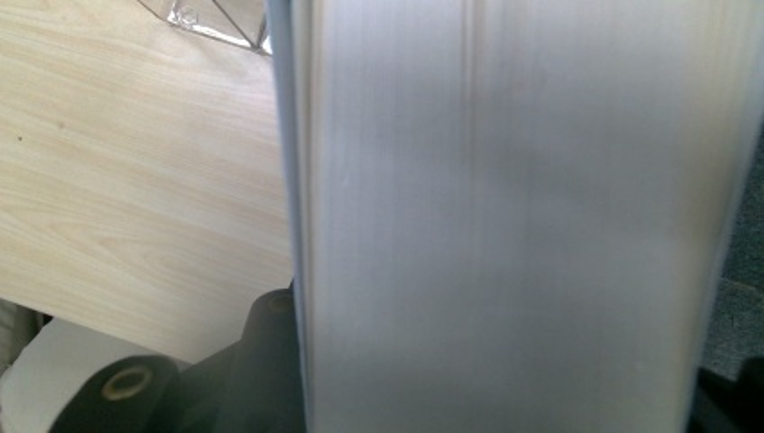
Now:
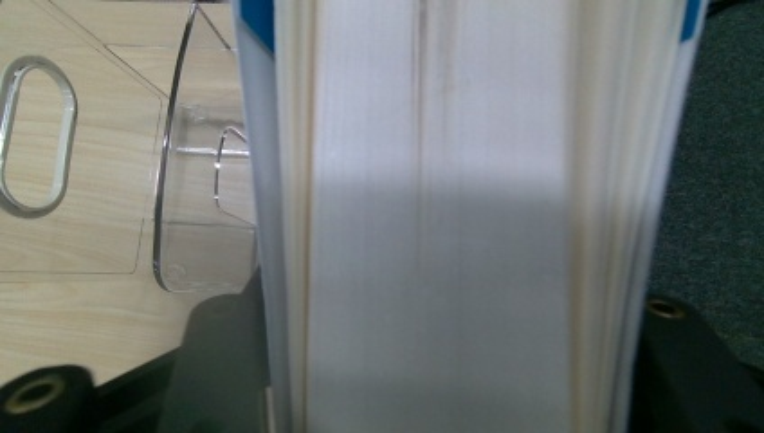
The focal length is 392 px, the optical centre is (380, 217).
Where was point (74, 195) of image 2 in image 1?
out of view
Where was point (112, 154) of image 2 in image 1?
out of view
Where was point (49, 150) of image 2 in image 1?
out of view
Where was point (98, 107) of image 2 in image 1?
out of view
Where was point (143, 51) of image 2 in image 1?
out of view
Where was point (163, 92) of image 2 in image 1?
out of view
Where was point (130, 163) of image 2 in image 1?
out of view
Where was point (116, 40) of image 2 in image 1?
out of view
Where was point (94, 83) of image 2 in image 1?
out of view
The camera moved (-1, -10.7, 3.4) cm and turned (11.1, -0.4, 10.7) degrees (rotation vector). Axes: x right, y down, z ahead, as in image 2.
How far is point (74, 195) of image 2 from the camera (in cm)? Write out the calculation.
Match in image 1: out of view, so can't triangulate
Estimated depth ≈ 30.8 cm
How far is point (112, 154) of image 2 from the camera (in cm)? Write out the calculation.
Match in image 1: out of view, so can't triangulate
Estimated depth ≈ 31.2 cm
